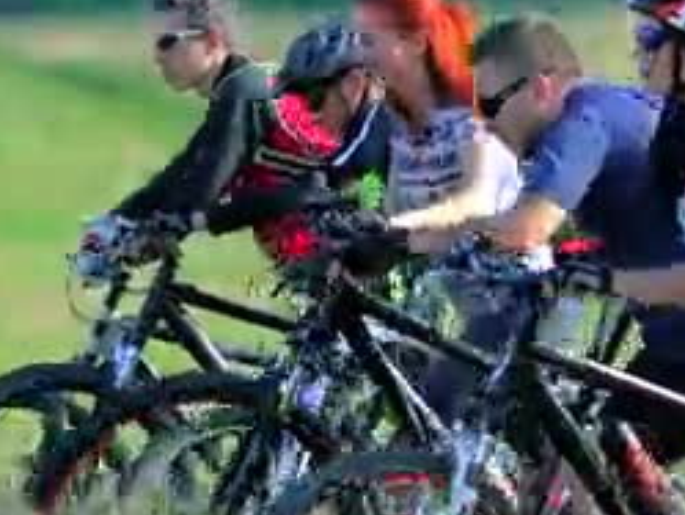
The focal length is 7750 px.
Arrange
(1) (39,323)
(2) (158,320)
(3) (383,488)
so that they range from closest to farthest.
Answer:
(3) (383,488), (2) (158,320), (1) (39,323)

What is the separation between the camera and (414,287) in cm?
2187

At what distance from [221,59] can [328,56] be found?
32 centimetres

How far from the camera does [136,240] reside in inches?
872

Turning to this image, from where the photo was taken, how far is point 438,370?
21.0 metres

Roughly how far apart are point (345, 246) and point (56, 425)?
2442mm

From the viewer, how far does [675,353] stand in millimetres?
19619

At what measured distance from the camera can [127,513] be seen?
20.6 meters

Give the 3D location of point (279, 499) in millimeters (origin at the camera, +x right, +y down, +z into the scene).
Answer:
(-147, 561, 17950)

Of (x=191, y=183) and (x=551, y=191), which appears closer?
(x=551, y=191)

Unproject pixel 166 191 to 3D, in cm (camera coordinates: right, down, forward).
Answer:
(-51, -19, 2233)

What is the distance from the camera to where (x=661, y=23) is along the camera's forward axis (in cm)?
1813

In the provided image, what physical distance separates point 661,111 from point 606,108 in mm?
162

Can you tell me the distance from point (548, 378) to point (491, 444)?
59cm

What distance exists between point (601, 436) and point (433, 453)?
1.13m

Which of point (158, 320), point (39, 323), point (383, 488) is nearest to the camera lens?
point (383, 488)

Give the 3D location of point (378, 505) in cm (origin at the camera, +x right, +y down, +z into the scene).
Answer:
(8, 57, 1798)

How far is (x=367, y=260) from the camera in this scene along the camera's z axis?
19.5 metres

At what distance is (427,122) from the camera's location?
68.2 feet

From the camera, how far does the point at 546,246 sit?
68.9 feet

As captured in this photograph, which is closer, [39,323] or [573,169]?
[573,169]

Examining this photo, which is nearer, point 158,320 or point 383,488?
point 383,488

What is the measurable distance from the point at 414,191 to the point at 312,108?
1949mm
